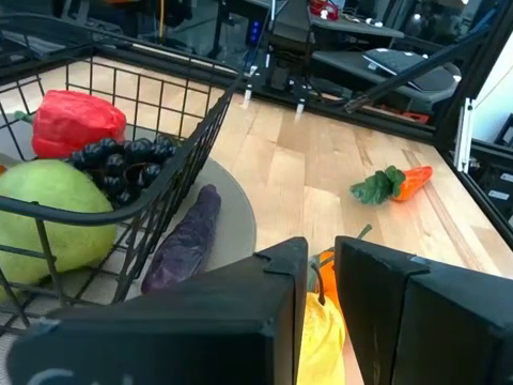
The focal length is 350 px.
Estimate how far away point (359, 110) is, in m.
0.69
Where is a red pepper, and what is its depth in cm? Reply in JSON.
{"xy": [74, 121], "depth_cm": 30.7}
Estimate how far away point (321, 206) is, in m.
0.43
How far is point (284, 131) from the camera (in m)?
0.58
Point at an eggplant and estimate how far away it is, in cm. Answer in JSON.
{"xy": [183, 237], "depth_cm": 25.6}
